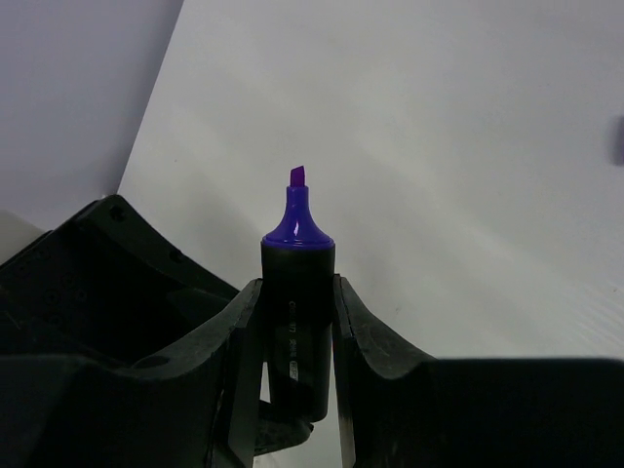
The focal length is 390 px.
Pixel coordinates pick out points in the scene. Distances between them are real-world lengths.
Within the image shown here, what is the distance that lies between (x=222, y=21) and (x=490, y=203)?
0.339m

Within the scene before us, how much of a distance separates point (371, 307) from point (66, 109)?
0.447 metres

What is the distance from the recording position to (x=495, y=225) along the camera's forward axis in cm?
23.0

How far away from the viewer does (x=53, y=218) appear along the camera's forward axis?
545 mm

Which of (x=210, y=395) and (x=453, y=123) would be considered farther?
(x=453, y=123)

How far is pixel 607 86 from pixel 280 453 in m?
0.351

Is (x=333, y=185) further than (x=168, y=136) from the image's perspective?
No

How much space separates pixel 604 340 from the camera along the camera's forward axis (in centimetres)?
19.6

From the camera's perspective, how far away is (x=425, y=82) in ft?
0.854

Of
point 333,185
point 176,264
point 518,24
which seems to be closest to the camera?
point 176,264

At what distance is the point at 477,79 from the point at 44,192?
544 millimetres

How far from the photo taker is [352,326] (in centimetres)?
9.4

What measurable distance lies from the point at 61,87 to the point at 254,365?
1.636ft

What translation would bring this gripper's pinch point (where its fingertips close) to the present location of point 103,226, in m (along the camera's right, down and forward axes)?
(-0.084, -0.024, 0.013)

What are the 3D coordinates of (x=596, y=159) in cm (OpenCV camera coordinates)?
(14.8, -4.1, 19.9)

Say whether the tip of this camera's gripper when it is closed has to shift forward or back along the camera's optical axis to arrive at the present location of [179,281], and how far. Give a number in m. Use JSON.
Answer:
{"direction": "forward", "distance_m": 0.020}

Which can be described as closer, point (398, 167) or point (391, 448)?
point (391, 448)

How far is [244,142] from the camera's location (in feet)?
1.241

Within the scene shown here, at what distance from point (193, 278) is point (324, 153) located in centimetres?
17.6

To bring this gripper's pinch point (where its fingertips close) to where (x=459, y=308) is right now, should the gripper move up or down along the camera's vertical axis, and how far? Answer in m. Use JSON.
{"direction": "down", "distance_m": 0.026}

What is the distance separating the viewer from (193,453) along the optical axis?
0.061 m

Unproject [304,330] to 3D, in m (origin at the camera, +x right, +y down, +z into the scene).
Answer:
(-0.003, 0.033, 0.138)

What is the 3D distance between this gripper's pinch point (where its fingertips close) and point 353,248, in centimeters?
15.1

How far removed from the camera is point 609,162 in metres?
0.196

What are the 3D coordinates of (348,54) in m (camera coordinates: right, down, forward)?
(0.027, -0.144, 0.302)

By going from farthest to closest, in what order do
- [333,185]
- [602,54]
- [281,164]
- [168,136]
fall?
1. [168,136]
2. [281,164]
3. [333,185]
4. [602,54]

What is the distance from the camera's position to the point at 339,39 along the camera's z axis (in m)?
0.307
